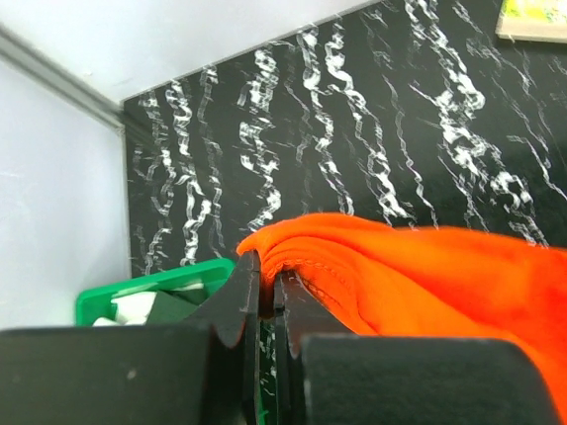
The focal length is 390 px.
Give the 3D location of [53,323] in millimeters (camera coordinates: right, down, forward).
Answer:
(-294, 143, 482)

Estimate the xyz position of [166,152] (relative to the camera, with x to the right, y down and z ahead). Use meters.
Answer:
(-0.188, -0.096, 0.617)

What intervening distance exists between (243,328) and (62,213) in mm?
552

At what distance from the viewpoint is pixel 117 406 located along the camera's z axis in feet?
0.10

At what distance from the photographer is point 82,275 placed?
1.786ft

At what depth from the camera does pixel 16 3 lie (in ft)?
1.52

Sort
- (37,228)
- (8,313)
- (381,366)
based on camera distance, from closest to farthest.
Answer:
1. (381,366)
2. (8,313)
3. (37,228)

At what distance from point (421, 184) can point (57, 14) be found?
51.3 centimetres

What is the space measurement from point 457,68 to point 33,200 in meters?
0.58

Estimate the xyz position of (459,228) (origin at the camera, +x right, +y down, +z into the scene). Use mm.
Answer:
(206, 19, 455)

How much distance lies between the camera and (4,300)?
428mm

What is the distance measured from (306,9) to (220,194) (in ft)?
0.98

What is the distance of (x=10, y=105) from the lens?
0.50 m

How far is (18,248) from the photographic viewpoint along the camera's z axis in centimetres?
46.0

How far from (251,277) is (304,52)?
53.8 cm

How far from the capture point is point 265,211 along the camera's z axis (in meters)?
0.54

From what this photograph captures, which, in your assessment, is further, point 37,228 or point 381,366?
point 37,228

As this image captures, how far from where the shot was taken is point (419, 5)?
0.55 meters

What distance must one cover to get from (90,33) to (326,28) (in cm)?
33.8

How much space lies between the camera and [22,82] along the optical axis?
1.709ft

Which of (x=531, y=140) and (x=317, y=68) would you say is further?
(x=317, y=68)

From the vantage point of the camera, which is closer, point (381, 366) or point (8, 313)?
point (381, 366)

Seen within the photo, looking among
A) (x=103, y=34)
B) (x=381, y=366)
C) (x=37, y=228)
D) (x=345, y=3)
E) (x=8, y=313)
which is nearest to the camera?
(x=381, y=366)
